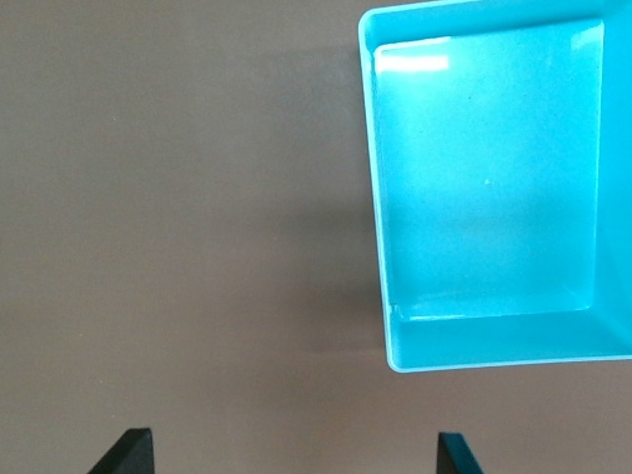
<question>Say how far the tool tip is from the blue box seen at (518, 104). (Unit: inches) Roughly is fine.</question>
<answer>17</answer>
